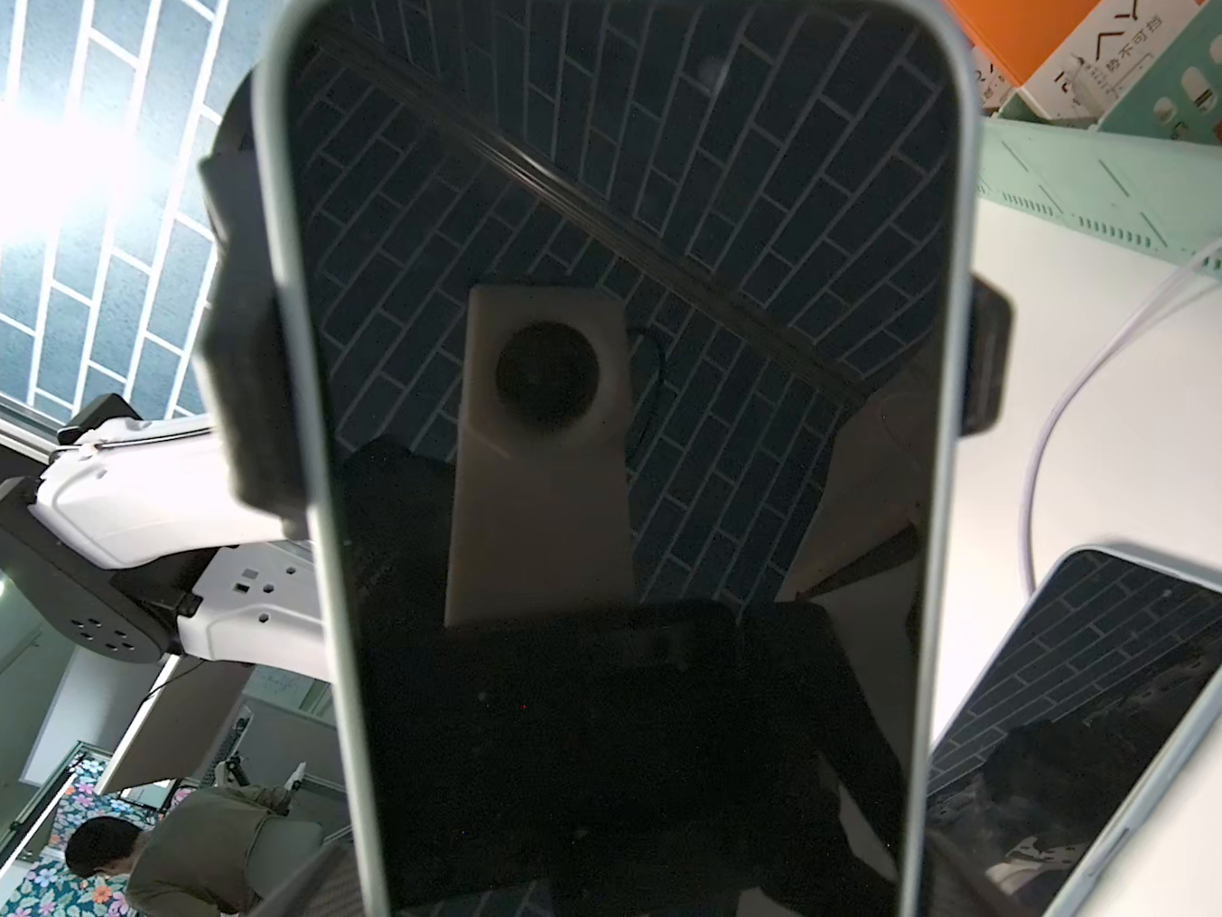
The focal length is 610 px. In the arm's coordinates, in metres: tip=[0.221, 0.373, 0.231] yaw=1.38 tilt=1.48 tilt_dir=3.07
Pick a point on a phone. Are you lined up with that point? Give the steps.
Phone: at (1128, 655)
Spot straight below the gripper: below the image
Error right in the image ≈ 0.053 m
Error up in the image ≈ 0.115 m
Image right, in the arm's axes = (cos(yaw), sin(yaw)) = (cos(1.38), sin(1.38)) = (0.190, 0.982)
Image up, in the arm's axes = (-sin(yaw), cos(yaw)) = (-0.982, 0.190)
Move = error right × image right + error up × image up = 0.053 × (0.190, 0.982) + 0.115 × (-0.982, 0.190) = (-0.103, 0.074) m
New position = tip + move = (0.221, 0.373) + (-0.103, 0.074) = (0.118, 0.447) m
Length of the move = √((-0.103)² + 0.074²) = 0.127 m
Lined up (within 0.02 m)? 0.127 ≥ 0.02, so no
